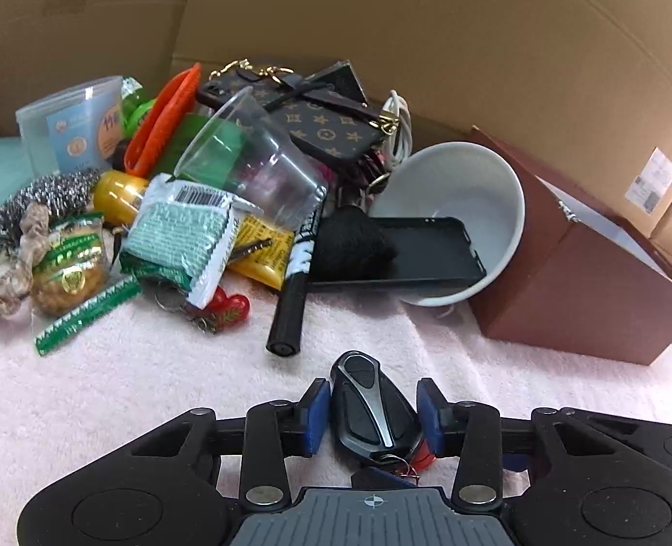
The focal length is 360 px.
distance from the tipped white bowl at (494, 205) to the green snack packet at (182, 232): 7.5 inches.
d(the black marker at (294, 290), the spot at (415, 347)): 3.3 inches.
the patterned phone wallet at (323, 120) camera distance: 9.2 inches.
